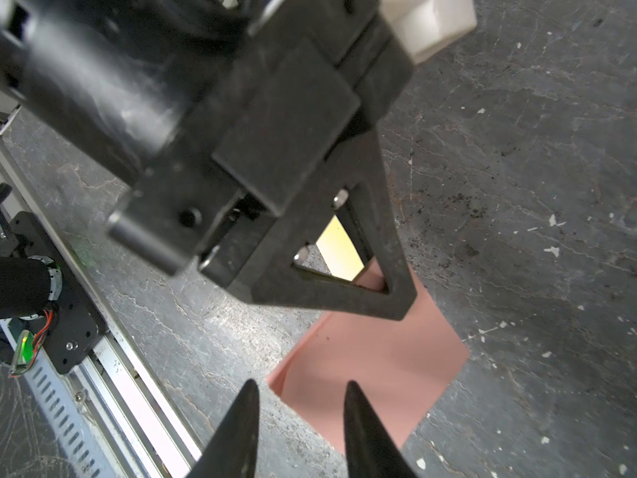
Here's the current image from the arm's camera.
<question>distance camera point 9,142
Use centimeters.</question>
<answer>35.1 cm.</answer>
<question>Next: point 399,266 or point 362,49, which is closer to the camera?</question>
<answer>Point 362,49.</answer>
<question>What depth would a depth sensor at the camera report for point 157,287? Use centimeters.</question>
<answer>29.0 cm.</answer>
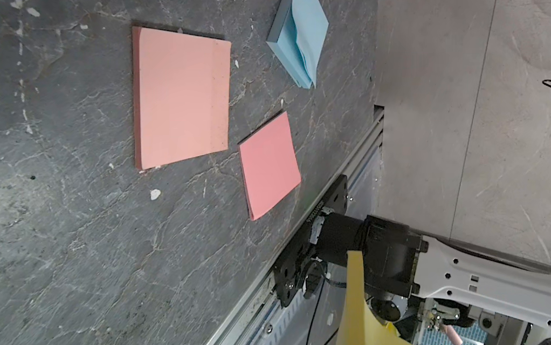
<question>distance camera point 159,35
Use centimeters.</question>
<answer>22.6 cm.</answer>
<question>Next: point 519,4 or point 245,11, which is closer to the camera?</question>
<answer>Point 245,11.</answer>
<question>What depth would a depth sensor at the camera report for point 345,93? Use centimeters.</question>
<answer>50.7 cm.</answer>
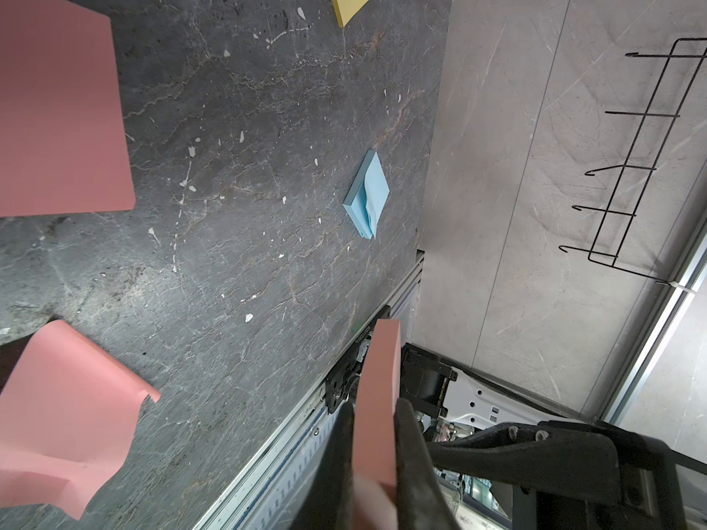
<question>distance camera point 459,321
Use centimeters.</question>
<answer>74.7 cm.</answer>
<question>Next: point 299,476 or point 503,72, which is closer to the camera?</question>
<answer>Point 299,476.</answer>
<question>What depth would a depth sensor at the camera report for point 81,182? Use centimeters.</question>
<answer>13.1 cm.</answer>
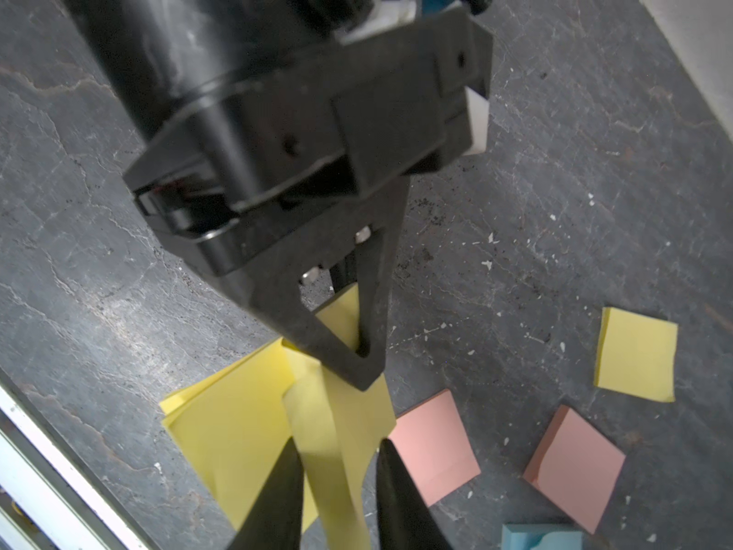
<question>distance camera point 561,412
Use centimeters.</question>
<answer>31.8 cm.</answer>
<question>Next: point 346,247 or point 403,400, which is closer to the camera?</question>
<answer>Point 346,247.</answer>
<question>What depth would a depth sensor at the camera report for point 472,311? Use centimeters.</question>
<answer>30.2 cm.</answer>
